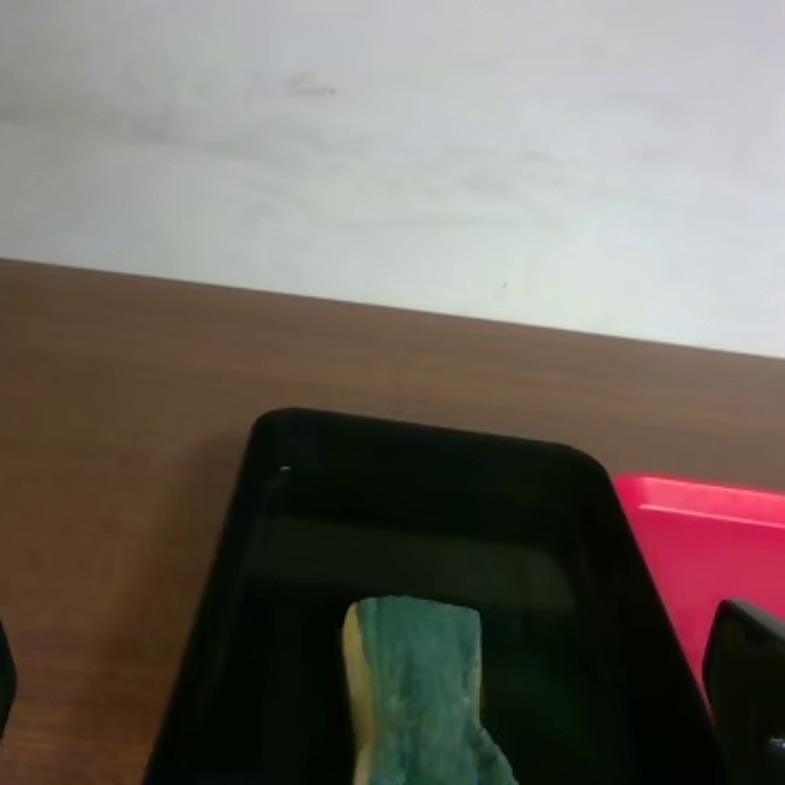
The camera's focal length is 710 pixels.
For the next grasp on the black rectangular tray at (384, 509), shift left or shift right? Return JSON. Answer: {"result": "right"}
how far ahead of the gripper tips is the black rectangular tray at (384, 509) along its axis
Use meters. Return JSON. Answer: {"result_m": 0.242}
